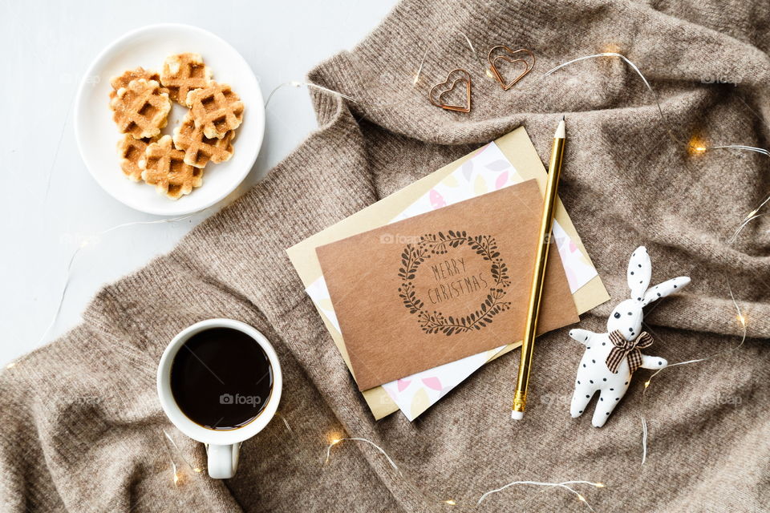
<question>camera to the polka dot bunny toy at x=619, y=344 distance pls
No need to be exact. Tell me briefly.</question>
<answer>392mm from the camera.</answer>
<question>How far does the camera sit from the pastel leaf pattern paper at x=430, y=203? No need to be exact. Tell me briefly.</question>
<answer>Approximately 424mm.</answer>
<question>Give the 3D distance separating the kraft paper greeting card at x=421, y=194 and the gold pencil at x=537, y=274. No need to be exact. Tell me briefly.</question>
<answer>Close to 89mm.</answer>
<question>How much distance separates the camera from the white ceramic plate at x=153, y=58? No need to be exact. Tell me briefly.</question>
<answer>About 437mm.</answer>
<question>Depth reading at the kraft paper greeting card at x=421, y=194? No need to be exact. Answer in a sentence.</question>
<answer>It's 425mm away.</answer>
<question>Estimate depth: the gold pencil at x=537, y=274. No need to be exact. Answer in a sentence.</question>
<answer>That's 414mm.</answer>
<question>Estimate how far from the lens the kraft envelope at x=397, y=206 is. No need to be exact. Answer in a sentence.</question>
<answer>That's 423mm.</answer>
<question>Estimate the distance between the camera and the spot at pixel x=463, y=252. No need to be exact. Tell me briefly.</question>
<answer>About 421mm from the camera.</answer>
